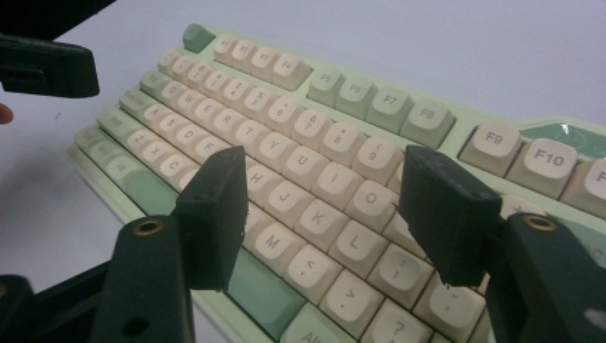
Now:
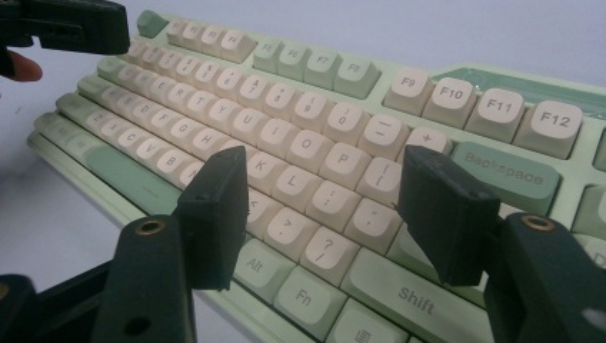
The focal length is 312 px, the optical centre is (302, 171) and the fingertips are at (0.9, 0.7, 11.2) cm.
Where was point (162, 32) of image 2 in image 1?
[208, 47]
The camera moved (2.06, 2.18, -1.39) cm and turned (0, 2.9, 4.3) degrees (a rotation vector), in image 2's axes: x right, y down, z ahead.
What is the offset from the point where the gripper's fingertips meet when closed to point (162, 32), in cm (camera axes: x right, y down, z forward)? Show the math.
Match in image 1: (208, 47)
Lens distortion: small
Corrected for the turn = (208, 47) rotated by (0, -2.9, -4.3) degrees = (181, 53)
Parallax in y = 53 - 32 = 21 px
Pixels from centre = 53 - 171 = -118 px
Depth = (focal length × move down - pixels from centre × move ahead) / parallax = (312 × 2.18 - (-118) × (-1.39)) / 21 = (680.16 - 164.02) / 21 = 516.14 / 21 = 24.6 cm
Right of the camera ≈ -11.2 cm
Down from the camera ≈ -11.1 cm
From the fingertips = (right, down, depth) - fingertips = (-11.2, -11.1, 24.6) - (0.9, 0.7, 11.2) = (-12.1, -11.8, 13.4) cm
Would closing now pinch that exact spot? no
